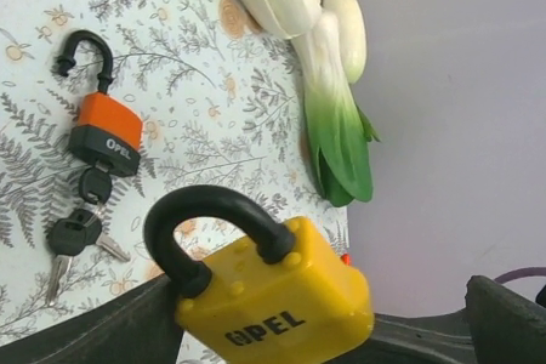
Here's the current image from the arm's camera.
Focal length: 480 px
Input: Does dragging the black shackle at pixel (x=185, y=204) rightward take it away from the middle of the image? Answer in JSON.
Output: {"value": "no"}
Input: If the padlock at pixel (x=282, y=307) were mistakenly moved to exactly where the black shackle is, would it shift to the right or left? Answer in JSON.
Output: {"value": "left"}
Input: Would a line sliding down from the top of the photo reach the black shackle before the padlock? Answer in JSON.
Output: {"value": "yes"}
